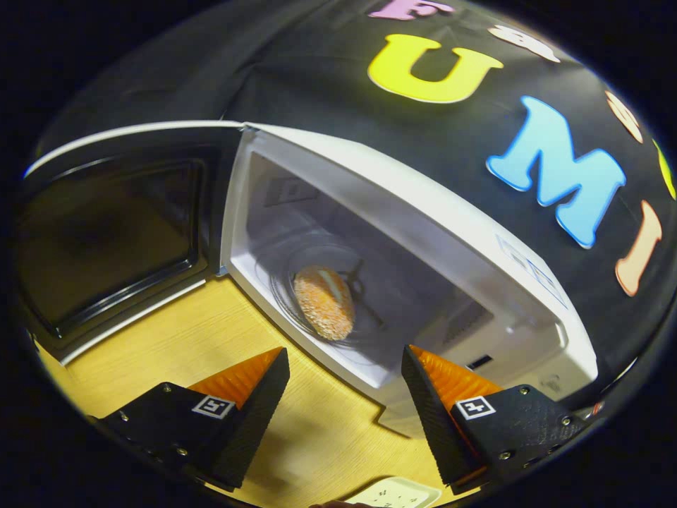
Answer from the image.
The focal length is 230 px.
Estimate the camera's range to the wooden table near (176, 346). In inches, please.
I'd say 7.8 inches.
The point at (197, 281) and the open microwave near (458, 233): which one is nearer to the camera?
The open microwave near (458, 233) is in front.
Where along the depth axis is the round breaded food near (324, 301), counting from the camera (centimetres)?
It's 25.1 centimetres away.
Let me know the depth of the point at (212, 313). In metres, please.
Its depth is about 0.256 metres.
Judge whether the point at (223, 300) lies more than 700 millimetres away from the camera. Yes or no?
No.
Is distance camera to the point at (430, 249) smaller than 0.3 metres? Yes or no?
Yes.
